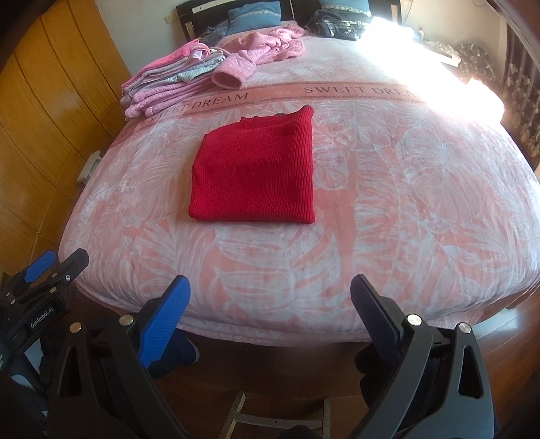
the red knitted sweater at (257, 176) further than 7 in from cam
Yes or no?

Yes.

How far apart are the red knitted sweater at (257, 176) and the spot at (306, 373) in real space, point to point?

25.6 in.

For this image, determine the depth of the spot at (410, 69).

22.1 in.

